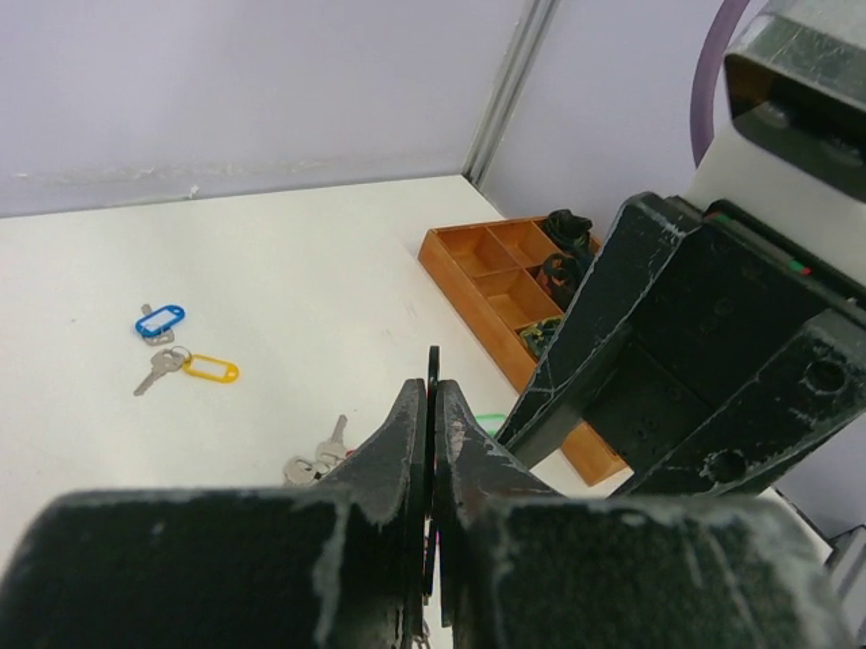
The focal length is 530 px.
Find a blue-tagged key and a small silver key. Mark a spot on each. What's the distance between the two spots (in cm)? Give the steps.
Blue-tagged key: pixel (167, 317), depth ≈ 49.6 cm
Small silver key: pixel (167, 361), depth ≈ 46.6 cm
Difference in the image plane ≈ 4.3 cm
Depth difference = 49.6 - 46.6 = 3.0 cm
Total distance = sqrt(difference in the image plane^2 + depth difference^2) = sqrt(4.3^2 + 3.0^2) = 5.2 cm
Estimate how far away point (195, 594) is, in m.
0.030
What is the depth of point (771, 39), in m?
0.108
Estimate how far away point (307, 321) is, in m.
0.553
